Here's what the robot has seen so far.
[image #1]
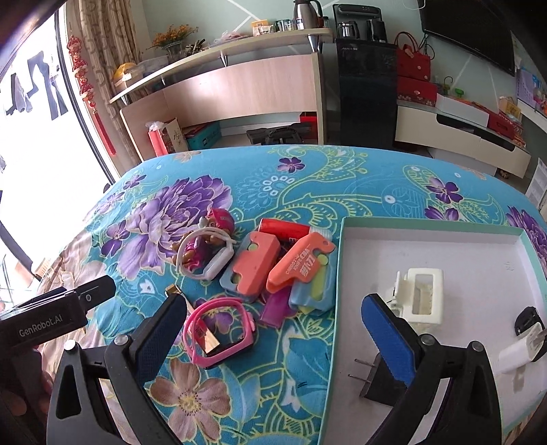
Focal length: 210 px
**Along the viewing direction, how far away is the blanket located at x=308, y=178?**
About 287 mm.

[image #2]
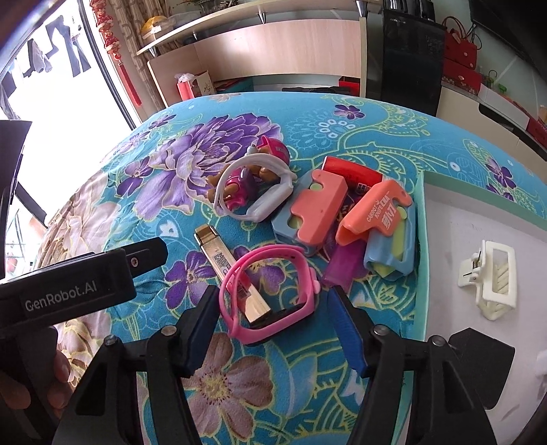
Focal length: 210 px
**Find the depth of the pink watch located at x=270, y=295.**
About 134 mm.

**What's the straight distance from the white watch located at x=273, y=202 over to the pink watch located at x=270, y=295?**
About 64 mm.

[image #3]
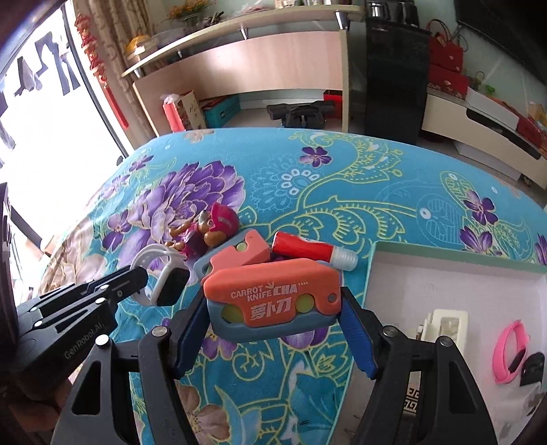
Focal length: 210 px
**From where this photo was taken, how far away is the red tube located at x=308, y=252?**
About 176 mm.

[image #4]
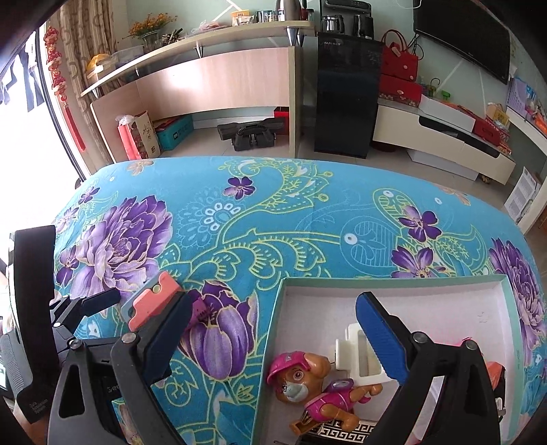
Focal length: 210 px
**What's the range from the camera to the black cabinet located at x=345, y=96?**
About 853 mm.

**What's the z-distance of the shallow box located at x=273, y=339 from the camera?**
About 149 mm.

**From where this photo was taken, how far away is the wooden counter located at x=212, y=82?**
About 1039 mm.

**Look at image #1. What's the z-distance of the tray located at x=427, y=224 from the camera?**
About 176 mm.

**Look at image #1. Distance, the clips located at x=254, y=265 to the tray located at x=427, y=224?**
About 184 mm.

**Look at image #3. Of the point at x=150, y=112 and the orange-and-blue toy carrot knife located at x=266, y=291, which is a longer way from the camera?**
The point at x=150, y=112.

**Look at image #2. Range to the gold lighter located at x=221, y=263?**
About 129 mm.

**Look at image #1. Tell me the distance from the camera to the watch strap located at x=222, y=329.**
About 170 mm.

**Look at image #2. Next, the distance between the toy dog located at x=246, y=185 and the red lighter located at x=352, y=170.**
About 89 mm.

